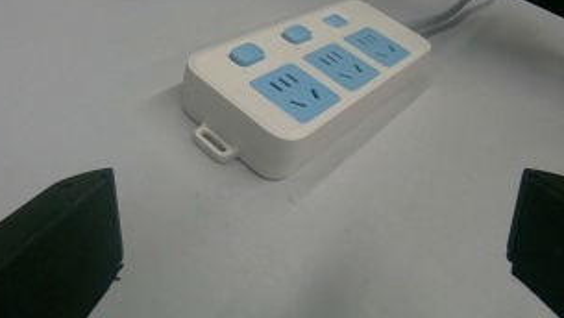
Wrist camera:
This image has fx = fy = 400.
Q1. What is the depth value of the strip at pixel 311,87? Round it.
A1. Around 20 cm.

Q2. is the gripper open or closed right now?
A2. The gripper is open.

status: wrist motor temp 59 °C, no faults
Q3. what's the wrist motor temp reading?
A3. 59 °C

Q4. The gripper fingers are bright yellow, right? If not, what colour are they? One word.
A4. Black

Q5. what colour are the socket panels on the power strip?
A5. The socket panels are light blue.

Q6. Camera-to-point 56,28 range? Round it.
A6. Close to 23 cm.

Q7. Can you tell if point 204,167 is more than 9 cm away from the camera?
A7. Yes

